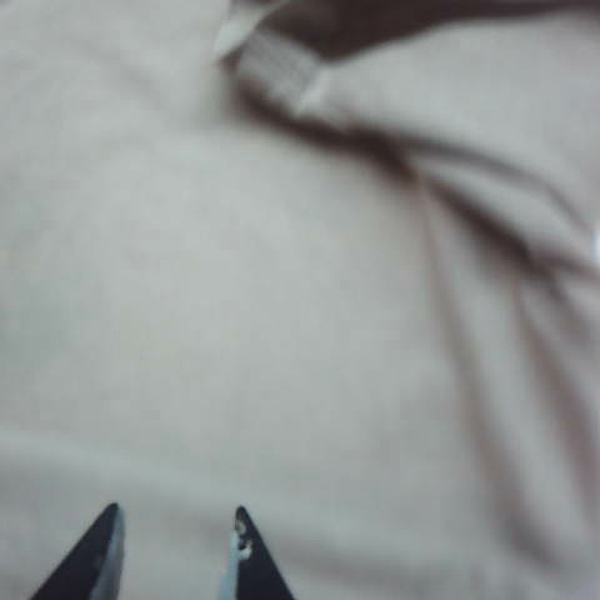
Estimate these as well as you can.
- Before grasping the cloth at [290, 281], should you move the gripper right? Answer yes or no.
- yes
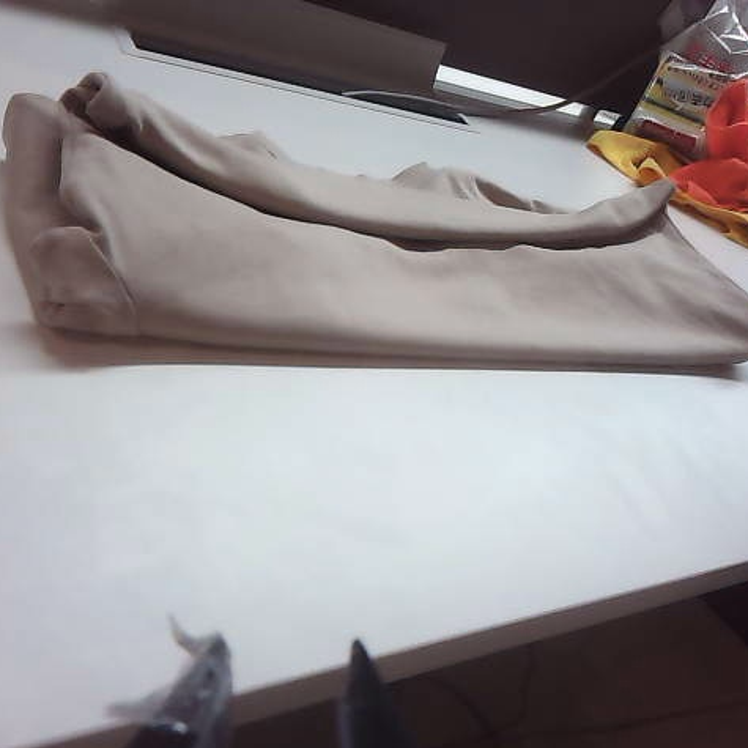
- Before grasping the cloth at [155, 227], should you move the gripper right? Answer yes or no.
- no
